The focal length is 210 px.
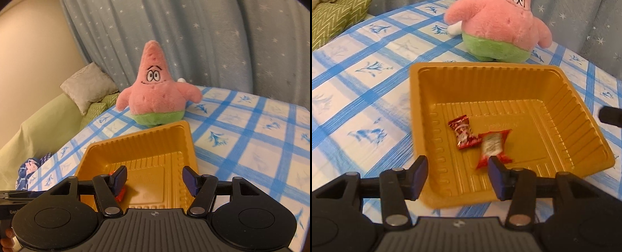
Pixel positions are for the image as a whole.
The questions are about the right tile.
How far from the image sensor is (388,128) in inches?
11.73

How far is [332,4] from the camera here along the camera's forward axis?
705mm

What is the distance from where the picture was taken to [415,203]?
239 millimetres

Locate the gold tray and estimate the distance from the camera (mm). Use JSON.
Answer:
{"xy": [563, 99], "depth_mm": 346}

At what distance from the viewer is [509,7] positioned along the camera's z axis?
349 millimetres

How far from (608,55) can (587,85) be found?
269mm

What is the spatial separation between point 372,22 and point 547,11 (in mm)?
558

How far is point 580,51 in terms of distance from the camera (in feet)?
1.981

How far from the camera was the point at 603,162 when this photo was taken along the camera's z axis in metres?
0.247

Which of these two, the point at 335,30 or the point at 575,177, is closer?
the point at 575,177

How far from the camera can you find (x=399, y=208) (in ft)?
0.223

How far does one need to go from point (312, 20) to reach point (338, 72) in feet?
2.222

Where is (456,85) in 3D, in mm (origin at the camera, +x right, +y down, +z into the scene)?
(-16, -64, 332)

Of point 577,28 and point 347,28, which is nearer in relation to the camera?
point 577,28

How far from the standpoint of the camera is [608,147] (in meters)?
0.264

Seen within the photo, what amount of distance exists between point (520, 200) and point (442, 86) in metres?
0.273

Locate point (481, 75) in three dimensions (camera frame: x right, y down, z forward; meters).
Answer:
(0.023, -0.080, 0.332)

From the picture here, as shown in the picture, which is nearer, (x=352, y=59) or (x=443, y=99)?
(x=443, y=99)
